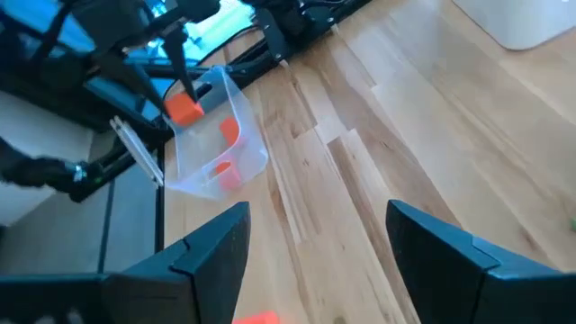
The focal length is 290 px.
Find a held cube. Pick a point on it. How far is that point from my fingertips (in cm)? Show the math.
Where the fingertips would meet: pixel (322, 211), depth ≈ 10.9 cm
Held cube: pixel (187, 109), depth ≈ 34.3 cm
Forward = object depth - fingertip depth = 34.3 - 10.9 = 23.4 cm
Right of the fingertips ≈ -13.6 cm
Down from the fingertips ≈ -8.1 cm
Total distance = √(forward² + right² + down²) = √(23.4² + (-13.6)² + (-8.1)²) = 28.3 cm
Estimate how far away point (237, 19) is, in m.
0.70
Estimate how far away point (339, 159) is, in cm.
38.9
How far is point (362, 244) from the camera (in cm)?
32.5
